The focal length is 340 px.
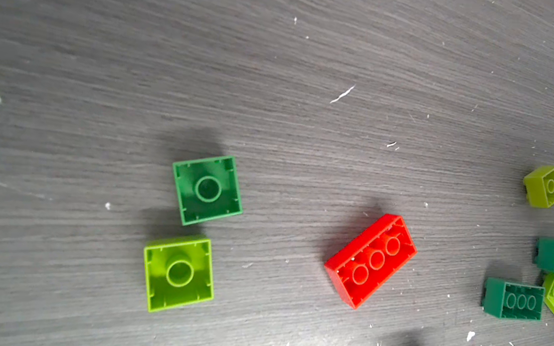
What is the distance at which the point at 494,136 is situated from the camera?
29.4cm

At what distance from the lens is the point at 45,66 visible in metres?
0.197

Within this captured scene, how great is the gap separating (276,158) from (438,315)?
0.194 meters

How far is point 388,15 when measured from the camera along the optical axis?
258mm

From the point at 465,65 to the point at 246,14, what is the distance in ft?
0.648

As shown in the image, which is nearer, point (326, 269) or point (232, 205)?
point (232, 205)

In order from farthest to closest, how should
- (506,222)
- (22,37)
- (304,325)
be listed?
(506,222)
(304,325)
(22,37)

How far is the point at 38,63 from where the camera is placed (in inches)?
7.71

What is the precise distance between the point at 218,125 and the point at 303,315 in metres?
0.133

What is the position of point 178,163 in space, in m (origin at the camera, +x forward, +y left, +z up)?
(0.191, 0.049, 0.004)

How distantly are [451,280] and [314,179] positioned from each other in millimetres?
160

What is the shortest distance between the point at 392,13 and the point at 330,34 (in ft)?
0.200

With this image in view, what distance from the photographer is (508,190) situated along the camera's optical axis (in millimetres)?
299

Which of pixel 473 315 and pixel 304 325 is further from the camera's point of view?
pixel 473 315

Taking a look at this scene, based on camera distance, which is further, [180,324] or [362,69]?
[362,69]

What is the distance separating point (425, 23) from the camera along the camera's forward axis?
0.885ft

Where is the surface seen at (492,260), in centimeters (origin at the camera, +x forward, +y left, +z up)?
(29.1, -21.0, -8.0)

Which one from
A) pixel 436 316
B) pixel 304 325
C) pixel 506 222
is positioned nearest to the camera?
pixel 304 325

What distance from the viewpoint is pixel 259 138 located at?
0.745 feet

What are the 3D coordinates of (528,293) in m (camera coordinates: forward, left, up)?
(0.285, -0.248, -0.111)

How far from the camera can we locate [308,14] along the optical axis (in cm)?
23.8

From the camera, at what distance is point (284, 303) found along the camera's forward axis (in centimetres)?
23.0

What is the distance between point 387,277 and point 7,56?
240 millimetres
